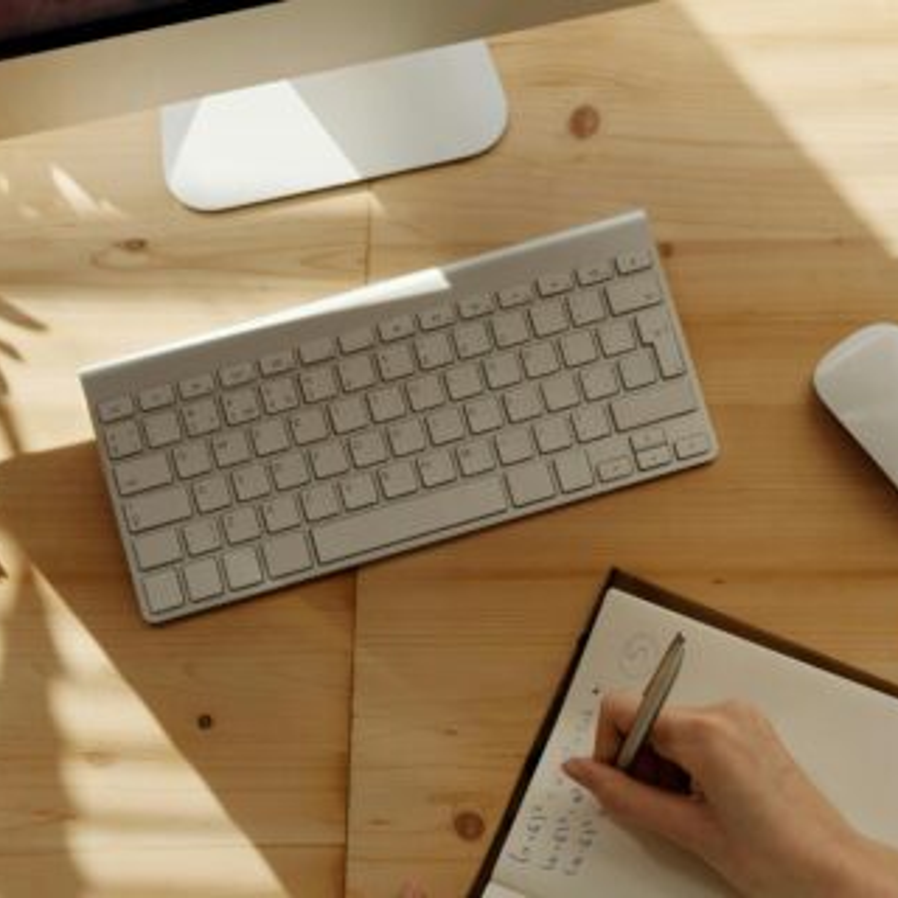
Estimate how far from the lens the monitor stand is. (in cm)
The monitor stand sits 117.0cm from the camera.
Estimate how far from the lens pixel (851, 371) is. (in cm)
Pixel (851, 371) sits 111.2cm from the camera.
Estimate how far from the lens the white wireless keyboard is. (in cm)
The white wireless keyboard sits 110.9cm from the camera.
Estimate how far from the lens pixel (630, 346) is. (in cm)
Pixel (630, 346) sits 112.2cm from the camera.
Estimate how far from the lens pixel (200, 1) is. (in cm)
Pixel (200, 1) sits 100.3cm from the camera.
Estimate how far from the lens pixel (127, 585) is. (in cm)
Pixel (127, 585) sits 109.9cm from the camera.
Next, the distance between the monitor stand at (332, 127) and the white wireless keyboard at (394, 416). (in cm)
The vector from the monitor stand at (332, 127) to the white wireless keyboard at (394, 416) has a length of 16.0cm.
